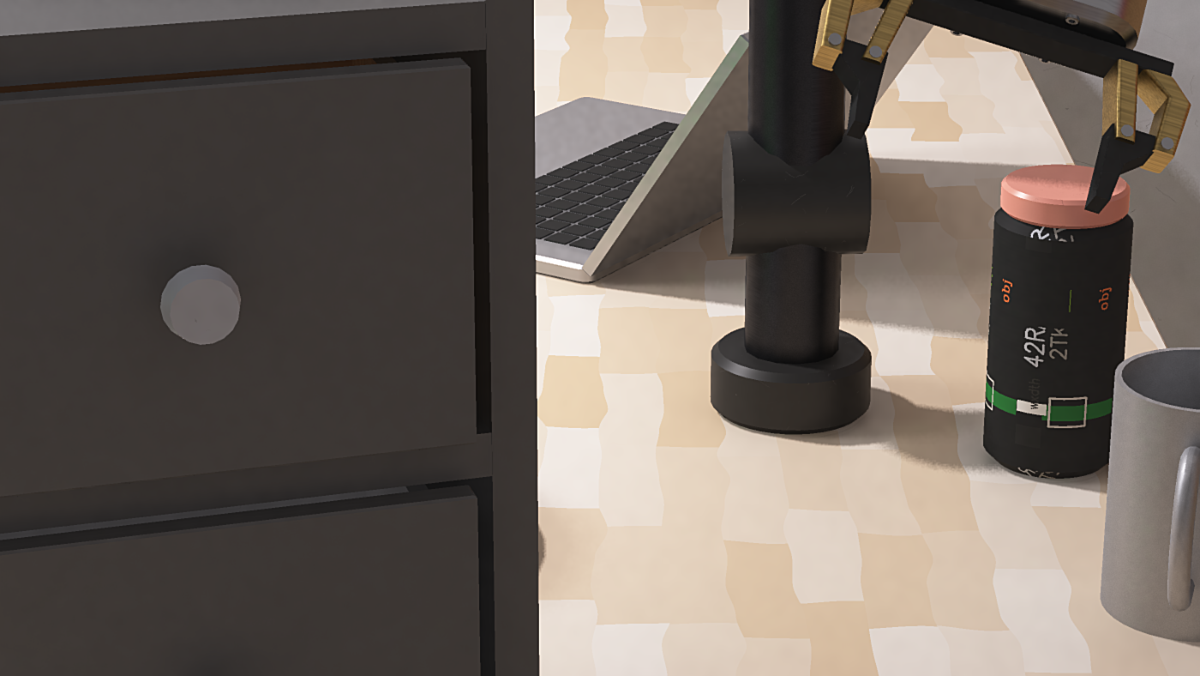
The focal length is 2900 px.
Query: If I'm looking through this camera, how far away is the jar located at (1055, 322)? Roughly is fine. Tell me briefly.
Result: The estimated depth of the jar located at (1055, 322) from the camera is 1.5 m.
Query: Please check if the jar located at (1055, 322)'s width goes beyond 0.1 m.
Result: Nope
Query: So how far away from us is the mug located at (1155, 496) in this picture? Roughly is fine. Tell me briefly.
Result: The estimated depth of the mug located at (1155, 496) from the camera is 1.3 m.
